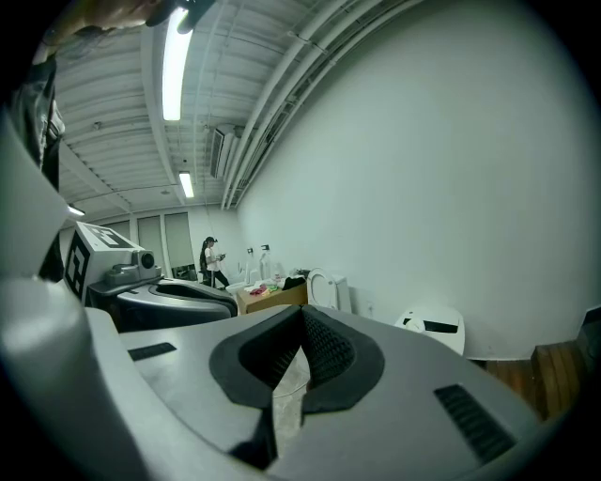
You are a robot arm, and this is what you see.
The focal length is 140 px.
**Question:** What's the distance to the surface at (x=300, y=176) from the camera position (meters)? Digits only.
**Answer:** 1.579

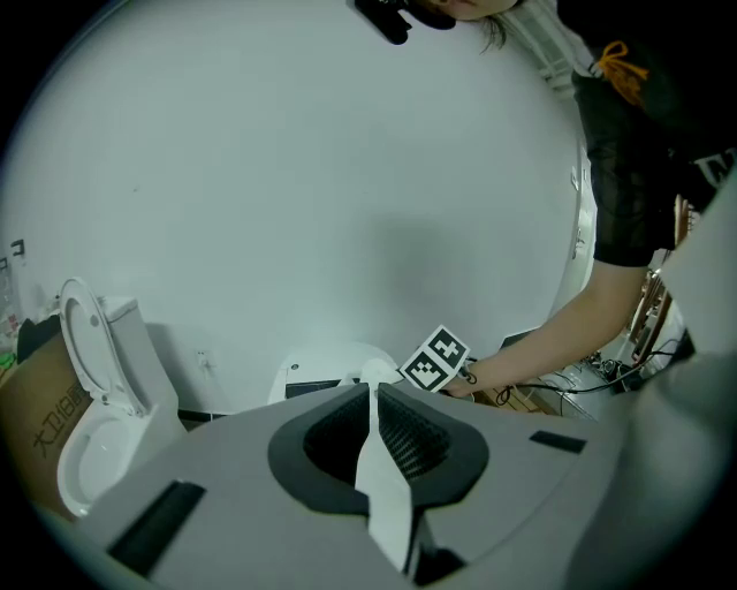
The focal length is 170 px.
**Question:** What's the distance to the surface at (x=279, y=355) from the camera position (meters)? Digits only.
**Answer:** 0.567

